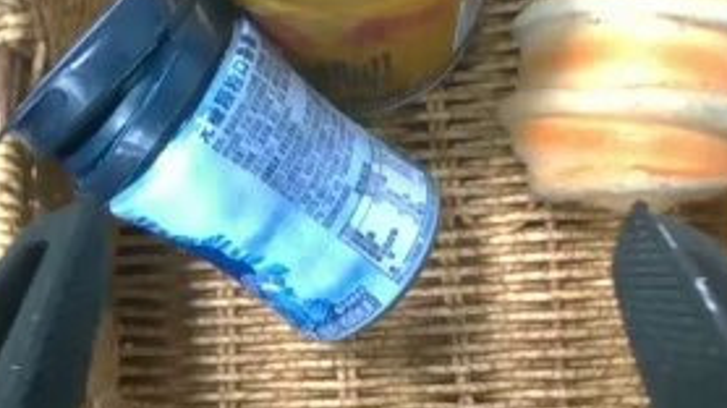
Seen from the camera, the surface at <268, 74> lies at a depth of 17.0 centimeters.
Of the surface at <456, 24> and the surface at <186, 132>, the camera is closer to the surface at <186, 132>.
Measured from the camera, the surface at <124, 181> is 16.2 centimeters away.
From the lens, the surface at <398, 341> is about 22.5 centimeters away.
